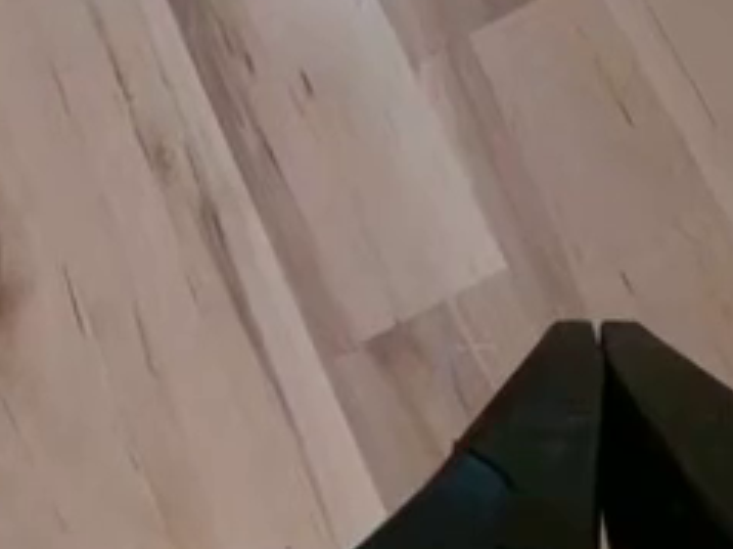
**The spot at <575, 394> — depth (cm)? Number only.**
8.4

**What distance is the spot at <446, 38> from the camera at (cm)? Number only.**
21.3

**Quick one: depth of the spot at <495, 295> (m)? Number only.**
0.204

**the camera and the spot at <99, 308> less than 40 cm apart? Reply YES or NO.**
YES

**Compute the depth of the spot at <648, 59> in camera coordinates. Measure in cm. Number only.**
20.0

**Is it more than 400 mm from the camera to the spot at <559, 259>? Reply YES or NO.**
NO

